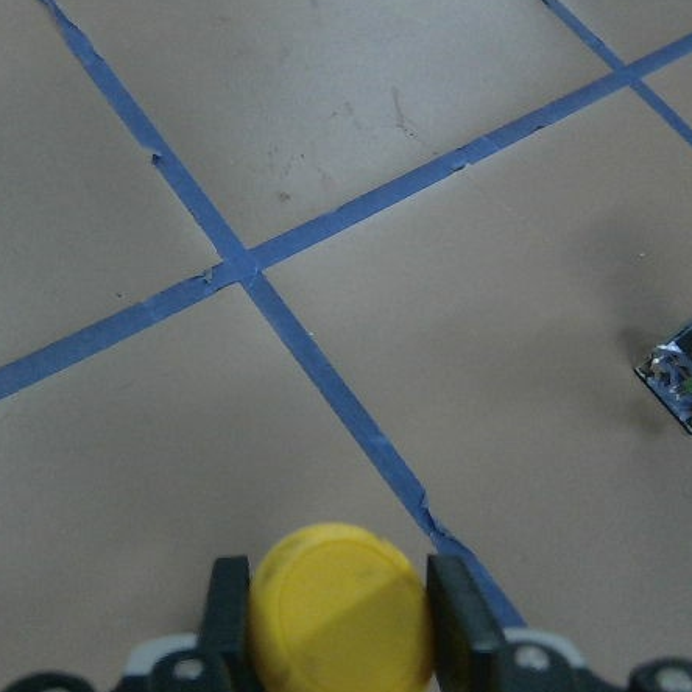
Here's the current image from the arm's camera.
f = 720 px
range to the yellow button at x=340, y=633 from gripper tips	0.8in.
